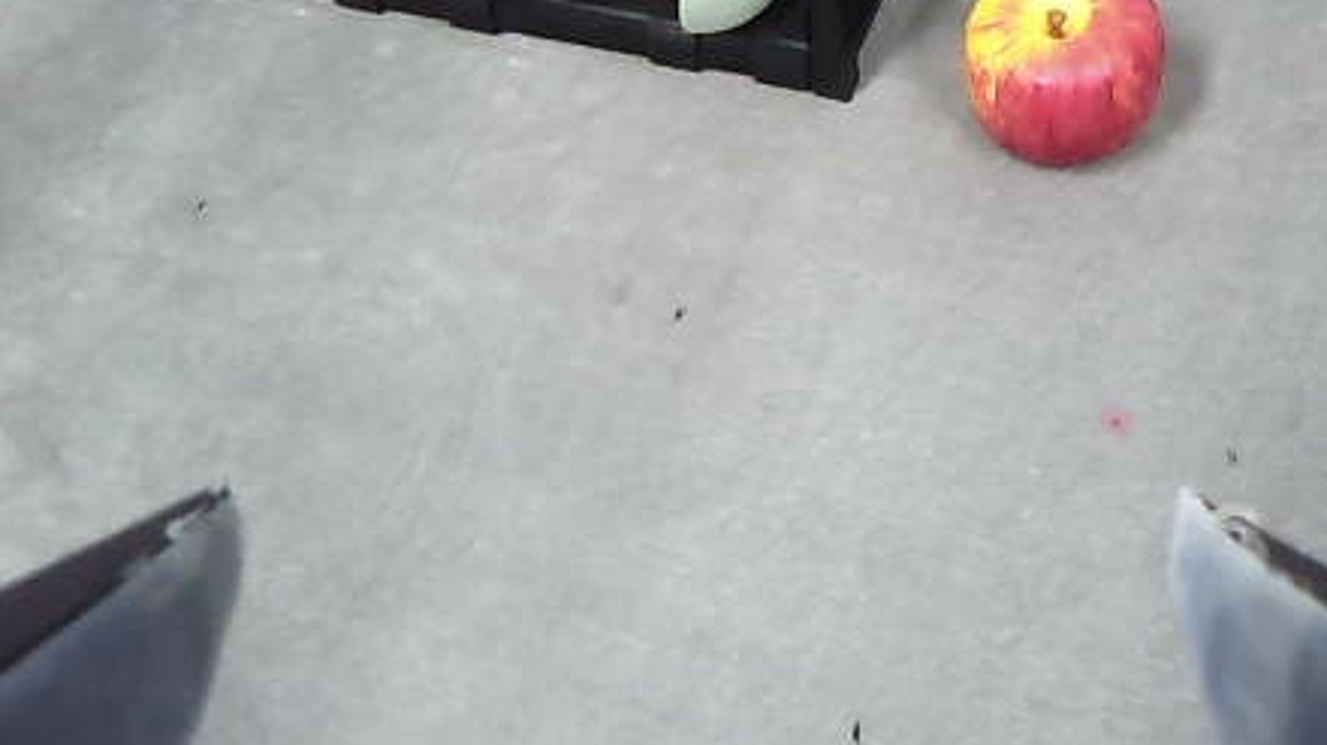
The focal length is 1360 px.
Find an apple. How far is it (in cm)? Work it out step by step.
Location: (1066, 28)
Opposite edges: (966, 60), (1162, 60)
Size in pixels = 1162 − 966 = 196 px
Physical size ≈ 6.6 cm
Distance from the camera = focal length × physical size ÷ size in pixels = 1360 × 6.6 ÷ 196 = 45.8 cm
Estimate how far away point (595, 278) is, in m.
0.514
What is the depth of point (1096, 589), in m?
0.418
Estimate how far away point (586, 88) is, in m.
0.573
